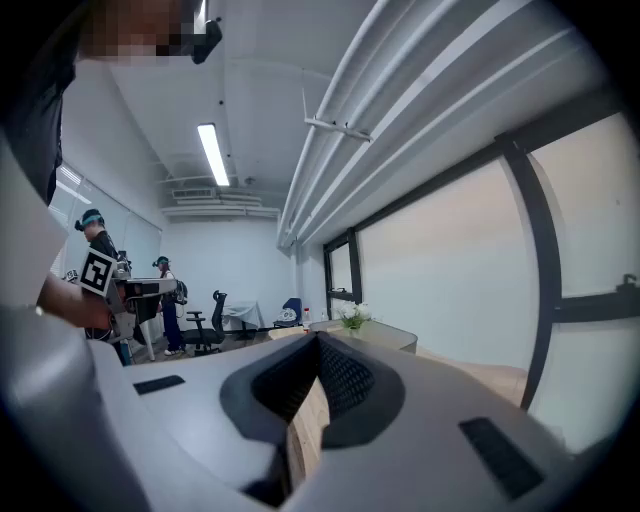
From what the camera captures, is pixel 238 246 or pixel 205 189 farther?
pixel 238 246

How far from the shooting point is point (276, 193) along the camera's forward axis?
3.115 m

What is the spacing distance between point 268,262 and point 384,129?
2973 mm

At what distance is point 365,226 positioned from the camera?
163.6cm

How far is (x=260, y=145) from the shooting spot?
1.911m

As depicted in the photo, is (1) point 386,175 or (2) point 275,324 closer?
(1) point 386,175

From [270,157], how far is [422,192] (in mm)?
2334

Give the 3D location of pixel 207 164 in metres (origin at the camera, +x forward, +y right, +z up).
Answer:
(2.006, -1.945, 1.606)

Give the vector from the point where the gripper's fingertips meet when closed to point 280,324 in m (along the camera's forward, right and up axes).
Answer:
(2.242, -0.654, -1.061)

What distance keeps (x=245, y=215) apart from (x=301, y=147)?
1.944m

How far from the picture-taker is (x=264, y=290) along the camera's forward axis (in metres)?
2.991

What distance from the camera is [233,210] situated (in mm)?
2858

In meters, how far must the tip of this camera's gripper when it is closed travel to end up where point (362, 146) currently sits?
1.159

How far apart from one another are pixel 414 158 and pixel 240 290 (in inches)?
129.58

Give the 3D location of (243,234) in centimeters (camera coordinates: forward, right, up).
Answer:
(307.2, -167.4, 50.1)

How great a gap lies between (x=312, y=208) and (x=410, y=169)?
1.124m

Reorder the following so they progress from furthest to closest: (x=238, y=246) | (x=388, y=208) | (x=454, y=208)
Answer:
(x=238, y=246)
(x=388, y=208)
(x=454, y=208)

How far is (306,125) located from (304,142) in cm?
30.1

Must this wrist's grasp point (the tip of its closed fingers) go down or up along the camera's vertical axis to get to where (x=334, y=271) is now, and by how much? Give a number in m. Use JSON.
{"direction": "down", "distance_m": 0.172}

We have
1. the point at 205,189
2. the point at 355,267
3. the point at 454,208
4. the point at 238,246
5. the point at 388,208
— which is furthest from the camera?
the point at 238,246

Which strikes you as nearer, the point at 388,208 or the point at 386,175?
the point at 386,175

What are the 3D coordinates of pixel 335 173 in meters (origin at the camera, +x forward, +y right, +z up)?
(1.111, 0.121, 0.670)

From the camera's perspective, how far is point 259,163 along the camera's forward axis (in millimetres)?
2285

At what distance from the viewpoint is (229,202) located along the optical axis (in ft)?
9.121

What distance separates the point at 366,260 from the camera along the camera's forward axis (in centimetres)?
165.5

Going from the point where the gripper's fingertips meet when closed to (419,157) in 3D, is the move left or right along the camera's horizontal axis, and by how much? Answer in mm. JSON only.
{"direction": "right", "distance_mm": 563}

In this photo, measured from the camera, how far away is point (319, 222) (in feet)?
7.013
